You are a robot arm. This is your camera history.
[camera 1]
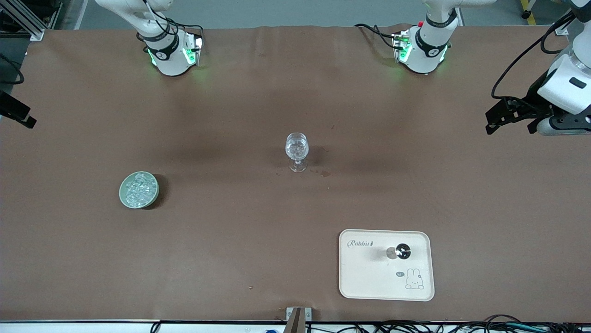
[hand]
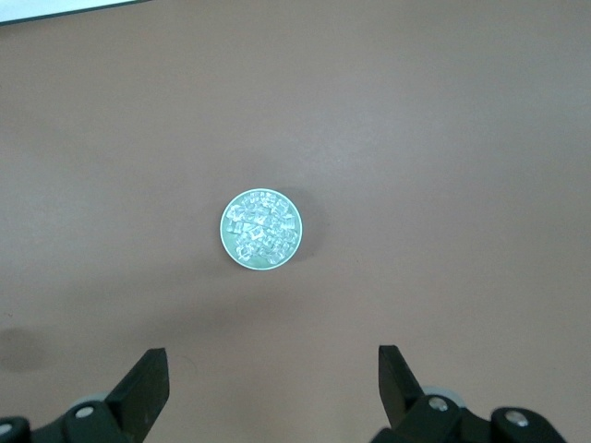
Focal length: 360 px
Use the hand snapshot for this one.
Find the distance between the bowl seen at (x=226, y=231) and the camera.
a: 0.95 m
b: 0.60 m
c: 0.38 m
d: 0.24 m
b
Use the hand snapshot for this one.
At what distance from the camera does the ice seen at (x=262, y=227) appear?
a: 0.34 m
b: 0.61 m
b
